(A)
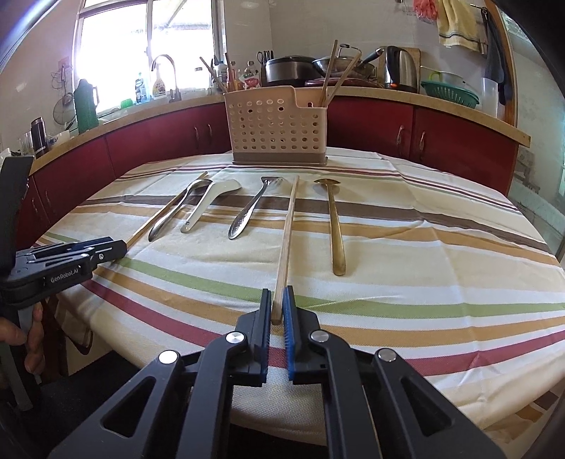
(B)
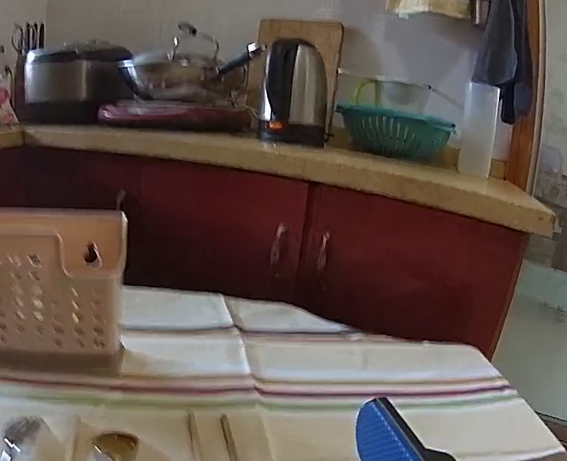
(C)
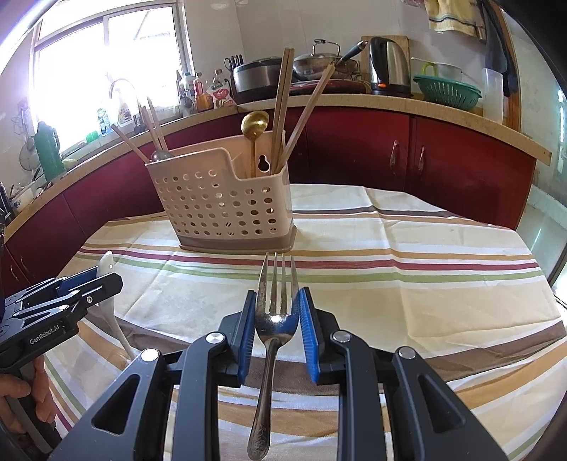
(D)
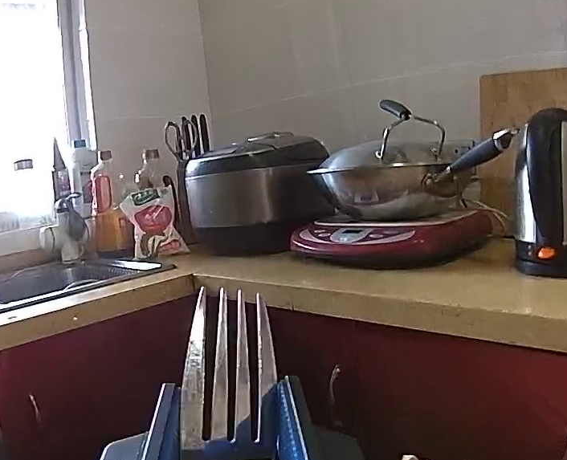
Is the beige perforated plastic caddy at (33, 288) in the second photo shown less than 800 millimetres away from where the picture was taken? Yes
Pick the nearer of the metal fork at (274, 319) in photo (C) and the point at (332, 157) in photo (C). The metal fork at (274, 319) in photo (C)
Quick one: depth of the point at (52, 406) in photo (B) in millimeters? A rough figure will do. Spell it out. Three hundred forty millimetres
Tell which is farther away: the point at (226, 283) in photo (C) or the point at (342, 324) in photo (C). The point at (226, 283) in photo (C)
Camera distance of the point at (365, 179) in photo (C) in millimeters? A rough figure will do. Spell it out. Six hundred sixteen millimetres
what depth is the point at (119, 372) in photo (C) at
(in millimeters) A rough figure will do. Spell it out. One hundred sixty-three millimetres
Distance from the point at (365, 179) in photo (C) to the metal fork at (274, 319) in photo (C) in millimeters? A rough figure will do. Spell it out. Six hundred twenty-four millimetres
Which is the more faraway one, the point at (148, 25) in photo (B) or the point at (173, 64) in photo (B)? The point at (148, 25) in photo (B)
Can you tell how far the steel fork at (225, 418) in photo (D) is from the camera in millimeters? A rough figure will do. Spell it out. One hundred eleven millimetres
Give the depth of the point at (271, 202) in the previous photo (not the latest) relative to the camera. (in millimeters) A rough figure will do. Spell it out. Two hundred forty-eight millimetres
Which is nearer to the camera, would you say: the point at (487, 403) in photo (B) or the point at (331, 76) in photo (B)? The point at (487, 403) in photo (B)
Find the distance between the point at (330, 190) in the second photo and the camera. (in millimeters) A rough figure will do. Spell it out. Seven hundred seventy-six millimetres
